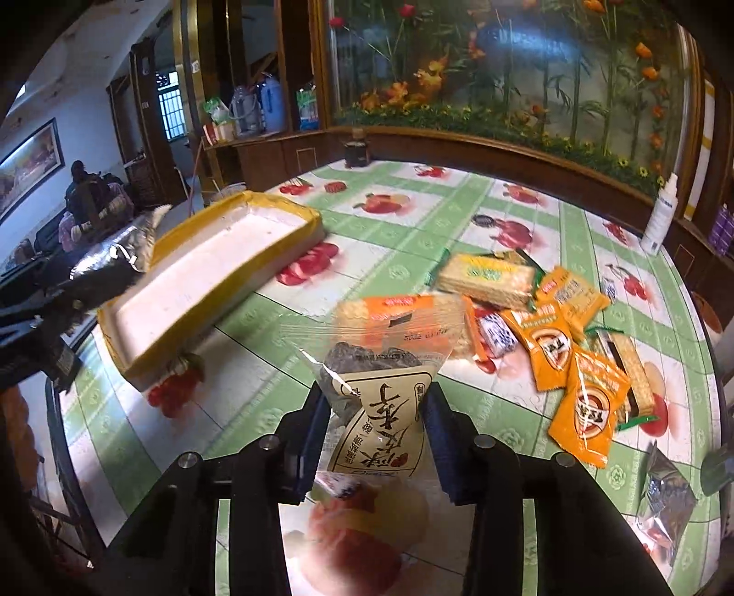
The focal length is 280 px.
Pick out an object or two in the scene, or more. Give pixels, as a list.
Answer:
- tray (220, 271)

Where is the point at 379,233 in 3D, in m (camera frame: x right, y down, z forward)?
(0.006, -0.106, 0.355)

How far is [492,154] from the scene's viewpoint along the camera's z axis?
0.965 m

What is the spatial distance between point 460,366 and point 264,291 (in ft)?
0.684

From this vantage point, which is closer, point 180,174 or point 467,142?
point 467,142

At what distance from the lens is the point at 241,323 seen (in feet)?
0.829

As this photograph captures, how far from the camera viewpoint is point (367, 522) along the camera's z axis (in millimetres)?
134

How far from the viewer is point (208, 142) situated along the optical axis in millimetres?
1468

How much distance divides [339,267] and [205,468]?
26.2cm

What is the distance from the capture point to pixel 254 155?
1.360m

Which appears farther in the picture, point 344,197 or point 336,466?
point 344,197

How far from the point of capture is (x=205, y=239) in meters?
0.368

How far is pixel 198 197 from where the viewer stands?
2.094 m

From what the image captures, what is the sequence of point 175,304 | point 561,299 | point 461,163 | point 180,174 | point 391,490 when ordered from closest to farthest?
point 391,490 → point 561,299 → point 175,304 → point 461,163 → point 180,174

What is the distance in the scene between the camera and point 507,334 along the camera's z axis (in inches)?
8.19

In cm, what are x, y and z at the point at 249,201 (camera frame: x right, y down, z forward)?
(-19.9, -18.3, 39.3)

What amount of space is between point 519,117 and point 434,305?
3.897 feet

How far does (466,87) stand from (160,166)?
355.3 cm
